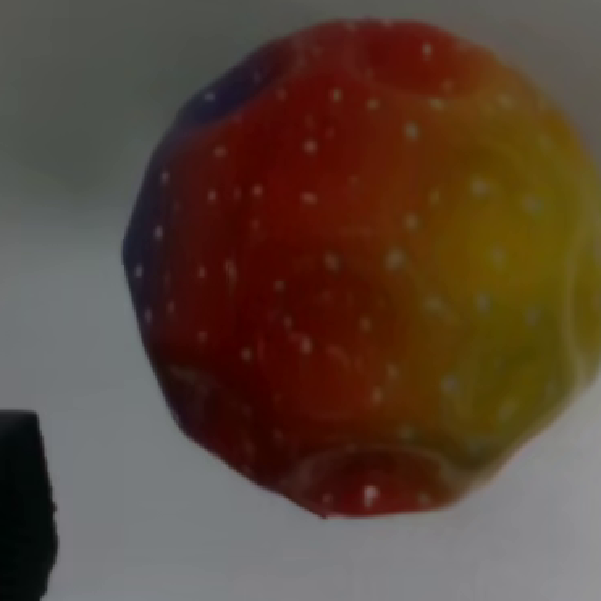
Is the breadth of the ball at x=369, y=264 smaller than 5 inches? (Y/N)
Y
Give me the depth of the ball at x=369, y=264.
approx. 4.1 inches
